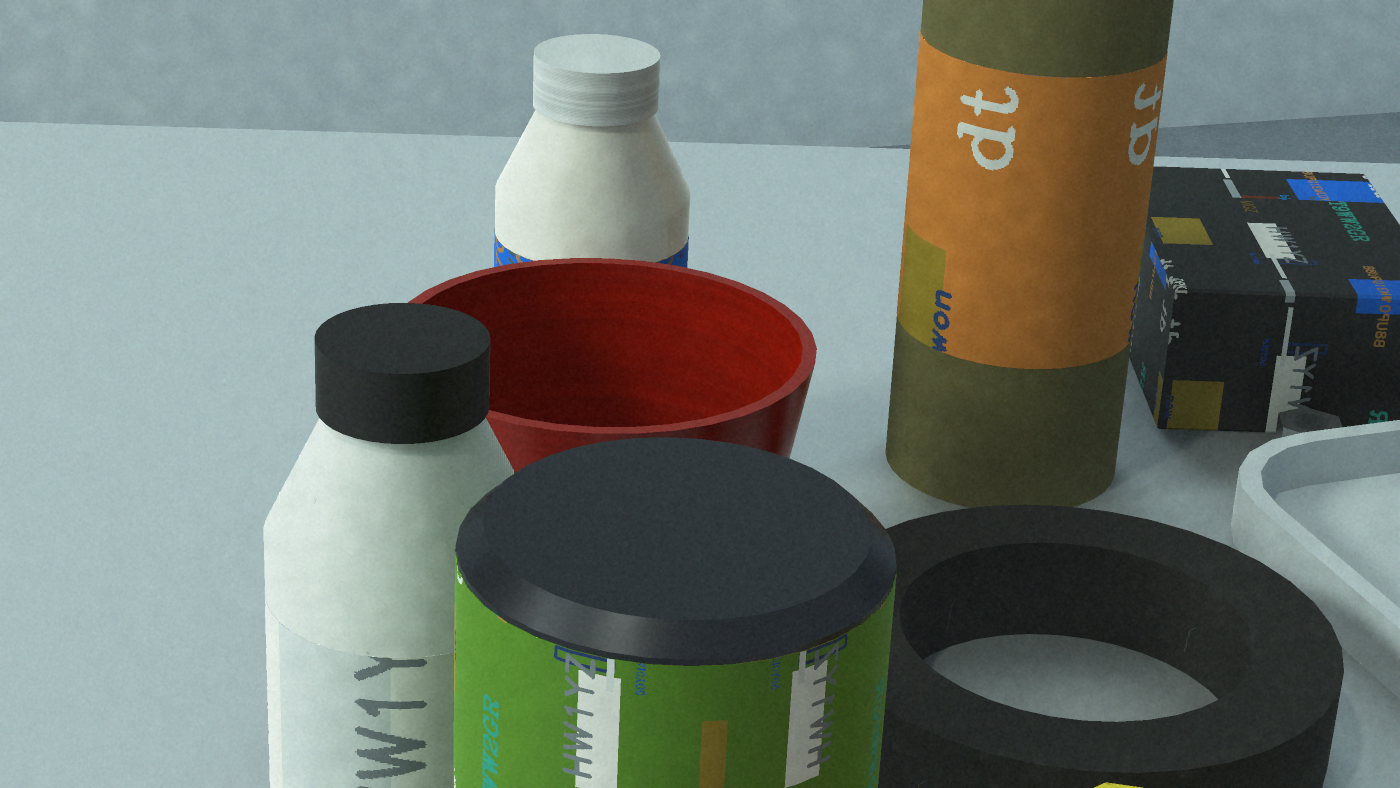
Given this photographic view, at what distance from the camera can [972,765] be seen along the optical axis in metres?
0.53

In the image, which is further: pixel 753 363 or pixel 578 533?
pixel 753 363

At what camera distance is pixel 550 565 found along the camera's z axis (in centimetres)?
38.4

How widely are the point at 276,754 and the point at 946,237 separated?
24.2 cm

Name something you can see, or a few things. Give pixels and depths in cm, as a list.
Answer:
- bottle [376, 550]: 45.0 cm

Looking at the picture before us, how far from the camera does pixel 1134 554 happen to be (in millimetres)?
604

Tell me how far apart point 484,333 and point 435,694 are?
0.206ft

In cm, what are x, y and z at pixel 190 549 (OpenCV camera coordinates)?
(-12.1, 3.7, 63.5)

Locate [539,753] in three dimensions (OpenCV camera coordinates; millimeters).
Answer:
(-23, 52, 383)

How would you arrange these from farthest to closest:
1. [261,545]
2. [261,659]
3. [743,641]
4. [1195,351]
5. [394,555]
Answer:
1. [1195,351]
2. [261,545]
3. [261,659]
4. [394,555]
5. [743,641]

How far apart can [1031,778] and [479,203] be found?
14.87 inches

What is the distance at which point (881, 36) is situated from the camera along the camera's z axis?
143.34 inches

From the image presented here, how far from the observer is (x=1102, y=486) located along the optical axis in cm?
68.3

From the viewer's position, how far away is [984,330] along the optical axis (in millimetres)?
653

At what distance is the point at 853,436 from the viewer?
708 millimetres

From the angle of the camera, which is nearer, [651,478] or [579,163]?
[651,478]

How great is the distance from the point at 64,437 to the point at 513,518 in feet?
1.05

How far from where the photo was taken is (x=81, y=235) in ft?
2.66
